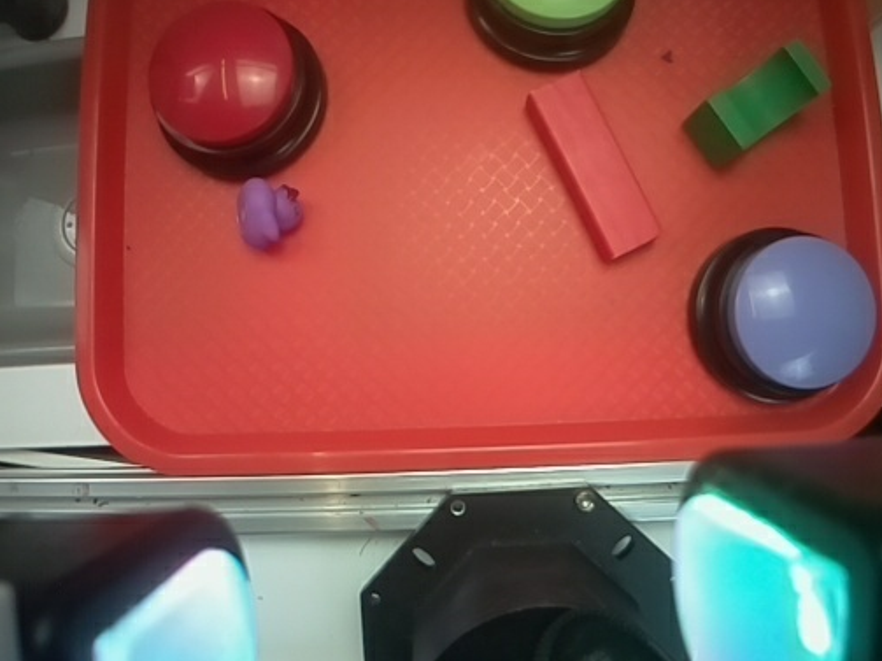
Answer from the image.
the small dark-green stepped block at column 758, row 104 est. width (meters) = 0.031
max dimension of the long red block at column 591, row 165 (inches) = 3.7
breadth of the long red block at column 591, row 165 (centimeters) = 3.3
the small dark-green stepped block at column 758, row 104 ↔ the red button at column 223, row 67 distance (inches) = 10.2
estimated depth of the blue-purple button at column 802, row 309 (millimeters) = 261
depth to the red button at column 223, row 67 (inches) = 10.4
